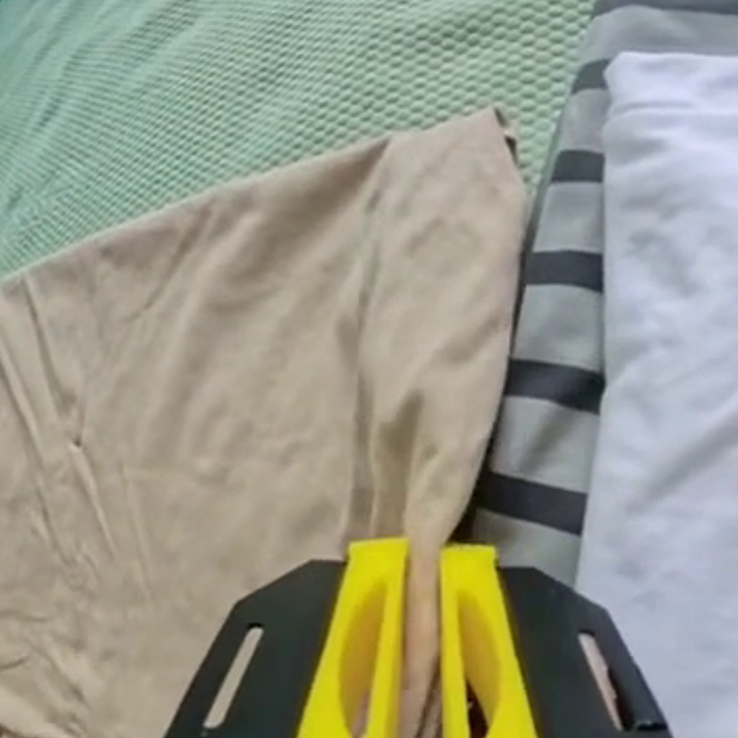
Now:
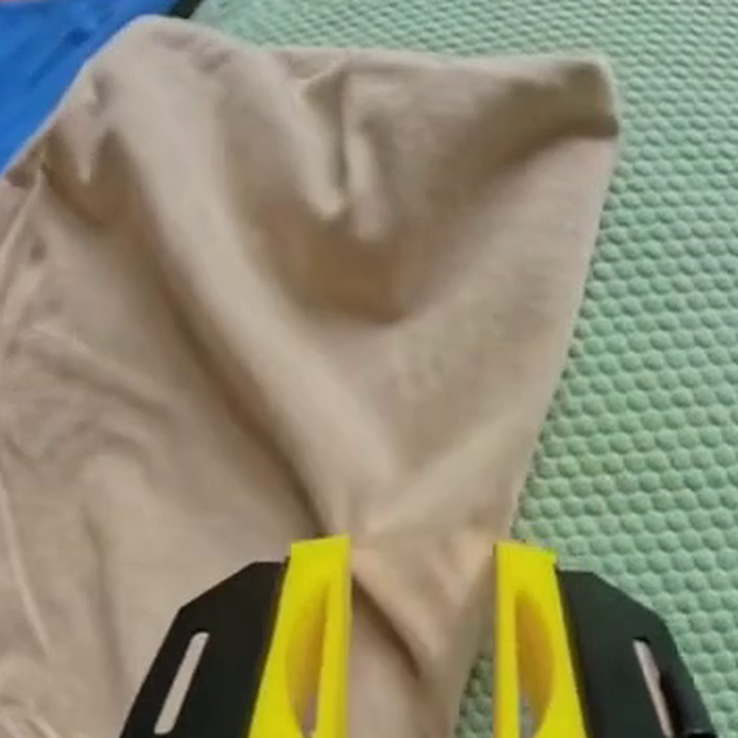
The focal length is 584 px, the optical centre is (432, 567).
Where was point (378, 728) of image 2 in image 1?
[95, 642]
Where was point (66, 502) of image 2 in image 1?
out of view
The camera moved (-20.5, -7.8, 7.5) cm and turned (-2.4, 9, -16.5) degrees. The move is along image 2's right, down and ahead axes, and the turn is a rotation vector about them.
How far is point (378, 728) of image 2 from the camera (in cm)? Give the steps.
Match in image 1: (95, 642)
Lens distortion: too large to triangulate
Estimated depth ≈ 17.1 cm
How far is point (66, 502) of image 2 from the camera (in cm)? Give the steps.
Match in image 1: out of view, so can't triangulate
Estimated depth ≈ 19.7 cm
